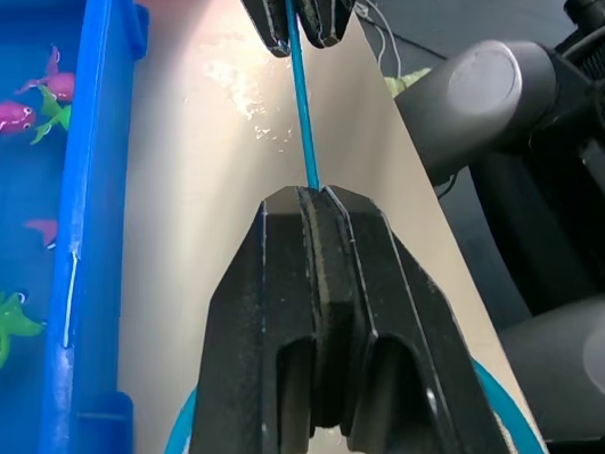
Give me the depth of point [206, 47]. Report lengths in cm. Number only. 29.5
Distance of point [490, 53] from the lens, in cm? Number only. 38.2
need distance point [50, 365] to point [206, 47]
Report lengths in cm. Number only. 23.1
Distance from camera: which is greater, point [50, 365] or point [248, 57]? point [248, 57]
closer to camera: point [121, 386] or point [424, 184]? point [121, 386]
